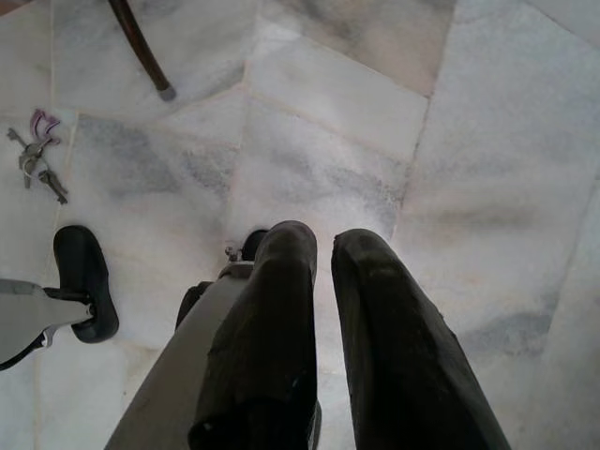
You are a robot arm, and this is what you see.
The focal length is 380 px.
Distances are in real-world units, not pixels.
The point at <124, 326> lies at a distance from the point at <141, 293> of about 6 centimetres.
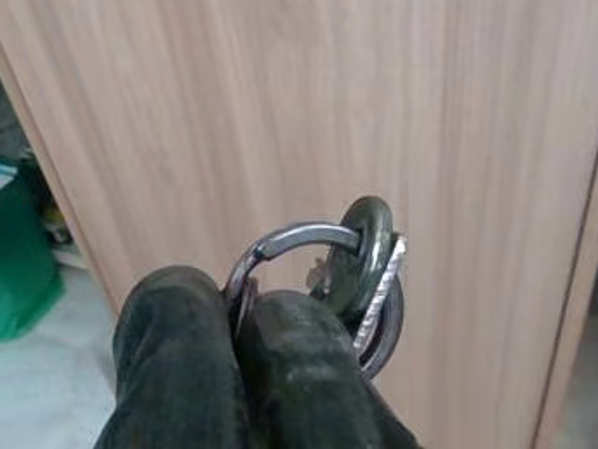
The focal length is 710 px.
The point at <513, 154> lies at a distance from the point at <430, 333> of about 24 centimetres.
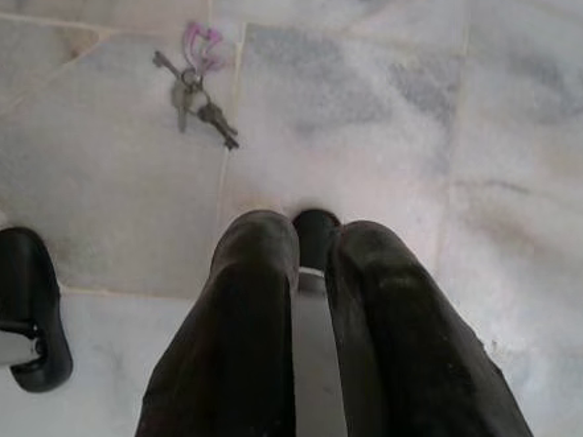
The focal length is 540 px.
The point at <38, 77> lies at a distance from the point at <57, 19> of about 7 centimetres.
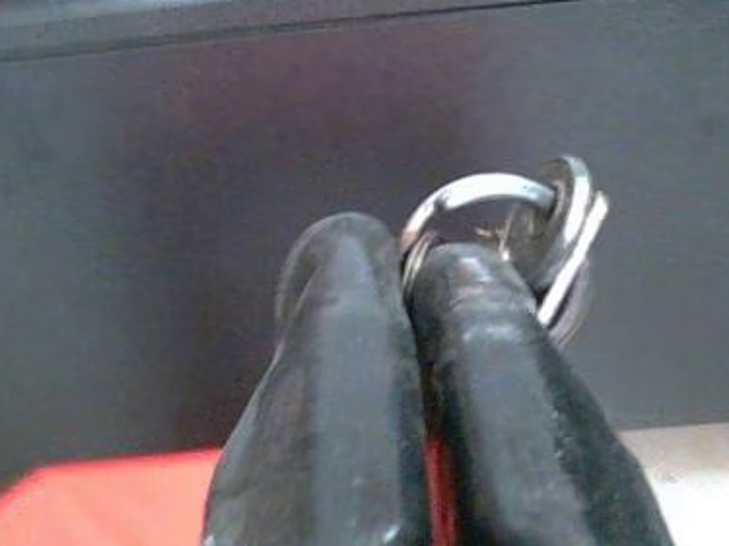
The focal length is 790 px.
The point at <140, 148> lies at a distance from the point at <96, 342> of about 14 centimetres.
